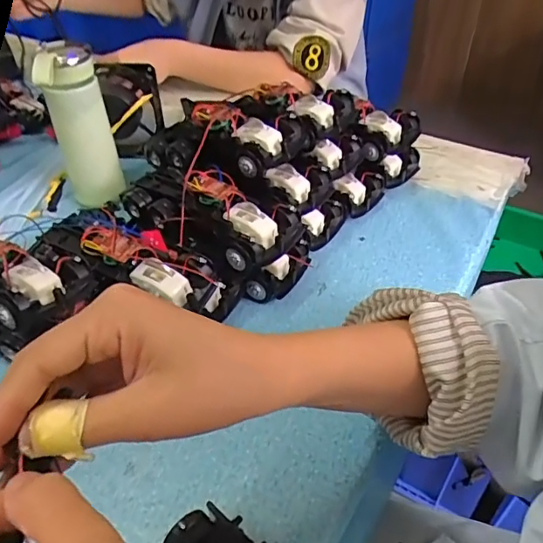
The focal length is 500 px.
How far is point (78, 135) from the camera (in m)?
0.543
